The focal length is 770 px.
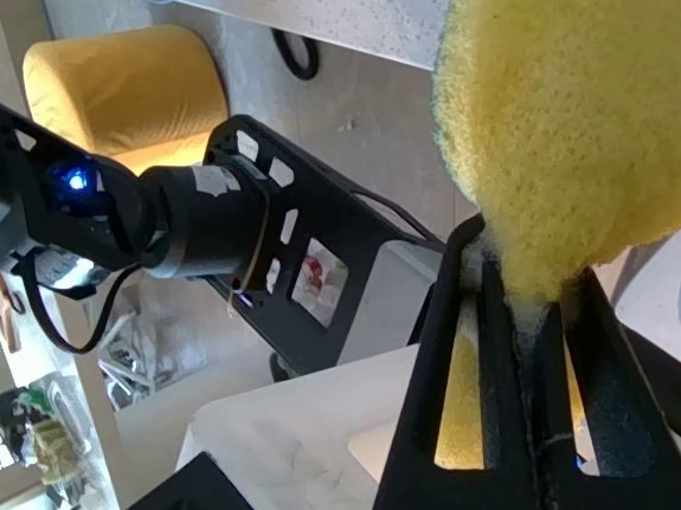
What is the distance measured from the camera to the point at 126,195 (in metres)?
0.550

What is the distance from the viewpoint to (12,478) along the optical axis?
3.963 meters

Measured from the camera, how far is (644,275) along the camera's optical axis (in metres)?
1.088

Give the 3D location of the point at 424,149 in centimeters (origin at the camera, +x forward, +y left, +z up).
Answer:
(179.2, -20.2, 24.7)

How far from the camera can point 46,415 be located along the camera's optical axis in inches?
65.98

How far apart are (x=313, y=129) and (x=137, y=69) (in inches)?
22.79

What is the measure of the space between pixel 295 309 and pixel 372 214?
0.356 feet

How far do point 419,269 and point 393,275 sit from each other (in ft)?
0.078

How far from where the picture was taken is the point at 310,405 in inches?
12.76

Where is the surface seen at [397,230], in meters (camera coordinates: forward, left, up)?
(0.537, -0.041, 0.017)

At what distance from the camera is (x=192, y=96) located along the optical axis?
7.930 feet

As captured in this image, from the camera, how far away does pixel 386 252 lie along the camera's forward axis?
0.529 metres

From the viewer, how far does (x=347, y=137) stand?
6.688 feet

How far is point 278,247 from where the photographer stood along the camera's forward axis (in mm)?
617

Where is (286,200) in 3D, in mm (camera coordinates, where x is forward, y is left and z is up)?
(611, 40, 42)

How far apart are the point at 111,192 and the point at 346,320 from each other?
0.601 feet
